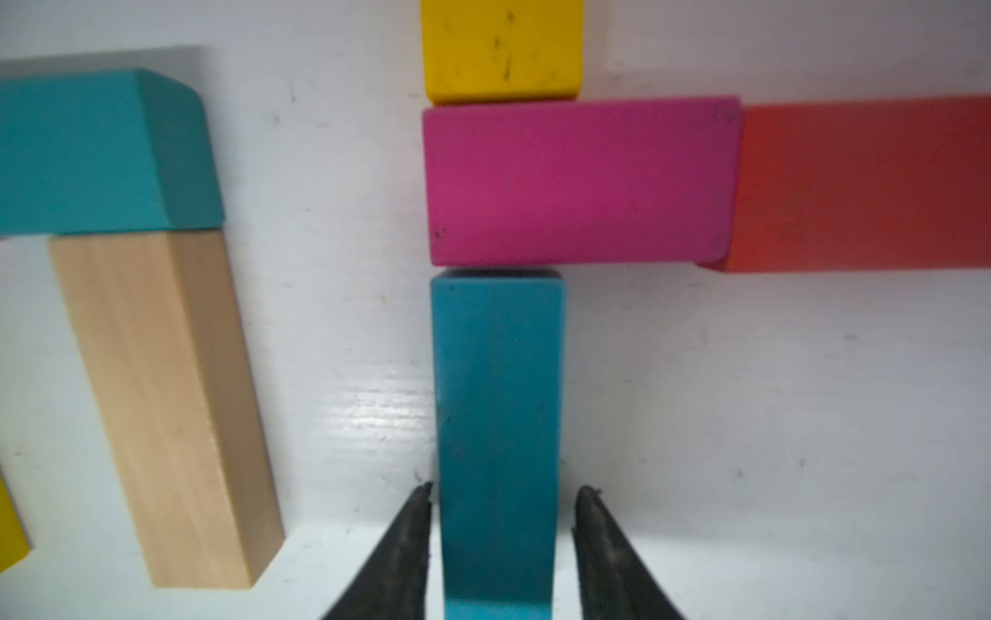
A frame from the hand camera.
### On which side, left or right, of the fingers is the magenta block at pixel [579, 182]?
Right.

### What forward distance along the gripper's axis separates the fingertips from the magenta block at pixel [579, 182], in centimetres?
1.2 centimetres.

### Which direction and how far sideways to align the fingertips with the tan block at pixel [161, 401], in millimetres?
Left: 87 millimetres.

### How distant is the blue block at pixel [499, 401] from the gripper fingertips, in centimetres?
3.4 centimetres.

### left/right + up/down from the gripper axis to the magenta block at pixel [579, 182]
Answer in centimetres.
Right: 1.2 centimetres and up: 7.8 centimetres.

